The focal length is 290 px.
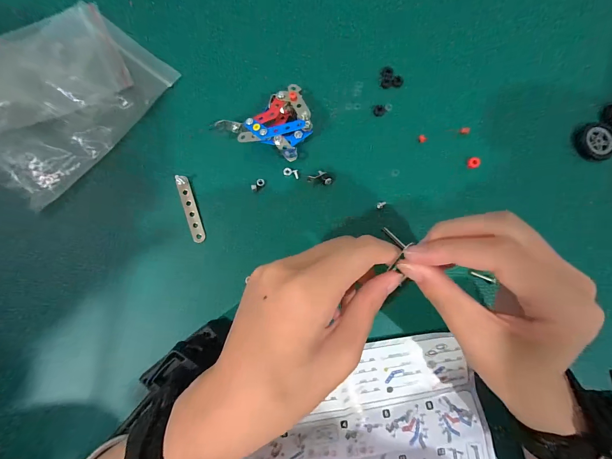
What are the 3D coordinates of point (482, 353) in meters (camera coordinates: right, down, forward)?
(0.095, 0.067, 0.156)

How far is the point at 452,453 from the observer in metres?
0.23

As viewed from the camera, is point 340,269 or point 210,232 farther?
point 210,232

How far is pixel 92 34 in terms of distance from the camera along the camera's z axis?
252 millimetres

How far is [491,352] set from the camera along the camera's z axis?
0.15 meters

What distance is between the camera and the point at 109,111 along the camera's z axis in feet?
0.82

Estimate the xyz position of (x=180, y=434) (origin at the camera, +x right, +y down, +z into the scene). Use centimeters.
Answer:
(-6.7, 10.9, 15.3)

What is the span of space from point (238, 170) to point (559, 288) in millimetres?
227

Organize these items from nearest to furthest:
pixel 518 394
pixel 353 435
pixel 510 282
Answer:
pixel 510 282 < pixel 518 394 < pixel 353 435

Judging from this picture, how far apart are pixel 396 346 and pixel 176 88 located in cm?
29.6

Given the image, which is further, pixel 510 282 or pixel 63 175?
pixel 63 175

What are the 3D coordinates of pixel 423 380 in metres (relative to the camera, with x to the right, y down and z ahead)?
(0.098, 0.126, 0.240)

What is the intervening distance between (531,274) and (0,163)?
385 mm

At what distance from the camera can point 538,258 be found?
0.13 metres

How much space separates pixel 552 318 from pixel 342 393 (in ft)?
0.53

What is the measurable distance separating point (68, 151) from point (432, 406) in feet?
1.23

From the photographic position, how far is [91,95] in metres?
0.25

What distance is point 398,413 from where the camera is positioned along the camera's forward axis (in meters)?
0.24

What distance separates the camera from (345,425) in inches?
9.03

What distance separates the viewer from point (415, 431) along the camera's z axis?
0.23 meters

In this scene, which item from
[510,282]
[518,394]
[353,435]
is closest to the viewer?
[510,282]

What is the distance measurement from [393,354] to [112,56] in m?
0.35

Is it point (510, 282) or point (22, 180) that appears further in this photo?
point (22, 180)
